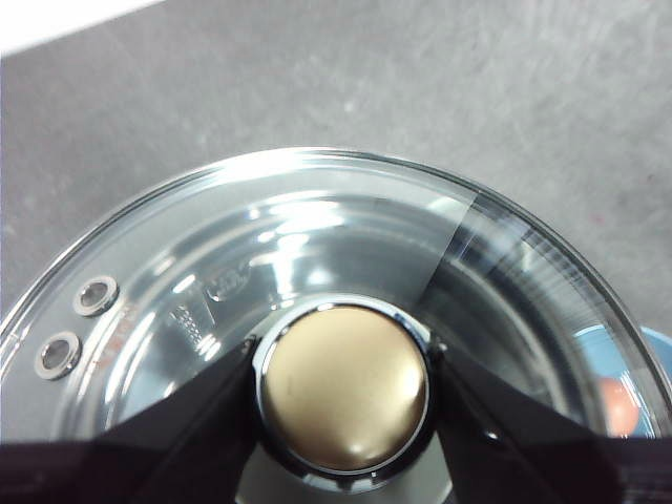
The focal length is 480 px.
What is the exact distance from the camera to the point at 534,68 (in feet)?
1.792

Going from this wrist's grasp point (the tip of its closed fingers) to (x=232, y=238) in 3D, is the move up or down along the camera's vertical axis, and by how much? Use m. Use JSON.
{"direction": "up", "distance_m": 0.032}

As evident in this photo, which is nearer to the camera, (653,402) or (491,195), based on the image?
(653,402)

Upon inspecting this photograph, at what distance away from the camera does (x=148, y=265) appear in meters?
0.177

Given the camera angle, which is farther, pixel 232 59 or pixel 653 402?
pixel 232 59

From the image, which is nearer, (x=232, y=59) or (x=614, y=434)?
(x=614, y=434)

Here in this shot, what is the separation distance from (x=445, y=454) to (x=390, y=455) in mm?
19

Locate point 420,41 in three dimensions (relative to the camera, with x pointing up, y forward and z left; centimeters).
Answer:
(25.0, 56.7, -9.1)

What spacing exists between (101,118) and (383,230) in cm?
41.1

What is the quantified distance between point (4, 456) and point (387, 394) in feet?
0.219

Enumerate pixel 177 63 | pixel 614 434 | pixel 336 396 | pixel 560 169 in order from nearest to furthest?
pixel 336 396 → pixel 614 434 → pixel 560 169 → pixel 177 63

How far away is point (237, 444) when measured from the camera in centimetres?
10.4

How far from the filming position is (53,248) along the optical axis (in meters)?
0.406

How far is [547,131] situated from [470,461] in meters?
0.472

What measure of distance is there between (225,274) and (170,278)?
0.020 meters

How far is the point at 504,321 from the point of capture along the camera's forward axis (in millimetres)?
173

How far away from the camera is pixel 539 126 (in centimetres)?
49.8

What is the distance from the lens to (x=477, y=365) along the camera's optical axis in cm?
10.8

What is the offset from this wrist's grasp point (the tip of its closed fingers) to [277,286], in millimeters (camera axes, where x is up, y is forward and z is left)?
(13, 61, 27)

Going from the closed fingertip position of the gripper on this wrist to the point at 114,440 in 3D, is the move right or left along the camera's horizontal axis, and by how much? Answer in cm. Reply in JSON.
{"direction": "left", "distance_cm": 3.7}

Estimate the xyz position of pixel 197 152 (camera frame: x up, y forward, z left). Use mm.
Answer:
(97, 463, 141)

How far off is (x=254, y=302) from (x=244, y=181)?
50 mm

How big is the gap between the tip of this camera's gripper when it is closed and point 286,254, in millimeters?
70

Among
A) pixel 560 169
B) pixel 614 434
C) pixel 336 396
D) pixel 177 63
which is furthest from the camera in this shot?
pixel 177 63

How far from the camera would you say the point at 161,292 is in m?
0.177

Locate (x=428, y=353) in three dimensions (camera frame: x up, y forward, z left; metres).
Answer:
(-0.025, 0.117, -0.021)

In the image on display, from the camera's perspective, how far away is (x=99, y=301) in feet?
0.552
